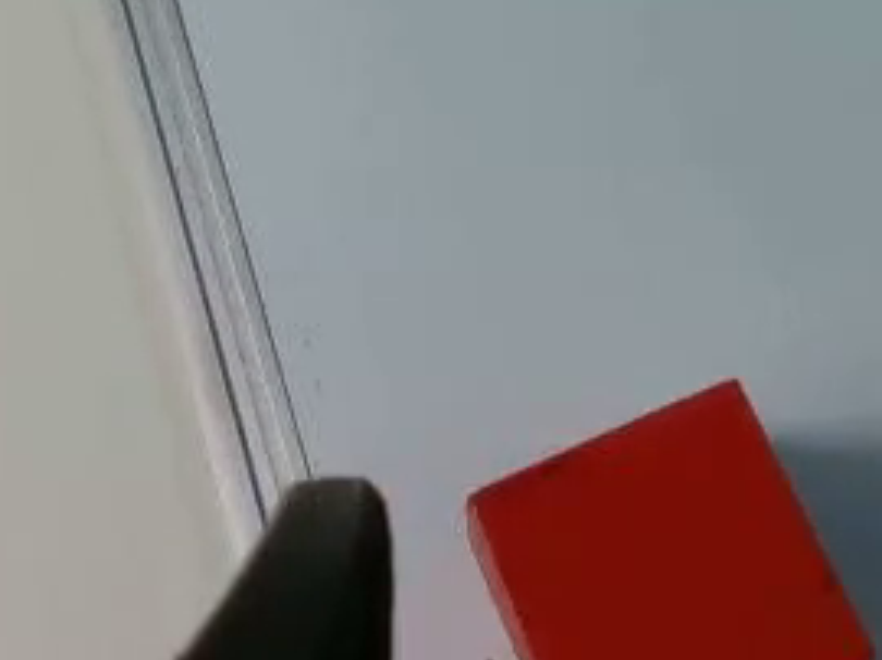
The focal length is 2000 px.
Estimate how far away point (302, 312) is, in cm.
38.2
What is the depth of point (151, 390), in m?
0.378
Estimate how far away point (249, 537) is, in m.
0.364
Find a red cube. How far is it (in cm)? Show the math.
Position in the image: (661, 579)
Edge pixels: (517, 653), (805, 523)
Size in pixels = sqrt((805 - 517)**2 + (653 - 523)**2) = 316 px
True size ~ 4.9 cm
Depth = focal length * true size / size in pixels = 2000 * 4.9 / 316 = 31.0 cm
